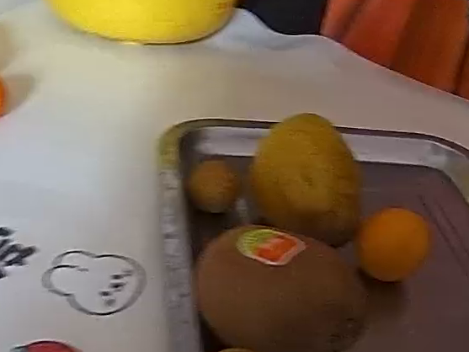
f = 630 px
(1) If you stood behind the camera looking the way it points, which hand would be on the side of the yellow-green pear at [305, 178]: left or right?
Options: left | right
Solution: right
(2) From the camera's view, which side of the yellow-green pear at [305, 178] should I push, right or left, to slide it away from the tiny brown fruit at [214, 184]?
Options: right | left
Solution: left
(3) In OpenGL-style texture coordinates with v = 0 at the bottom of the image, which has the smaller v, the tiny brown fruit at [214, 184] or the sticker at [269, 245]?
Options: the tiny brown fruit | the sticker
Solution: the sticker
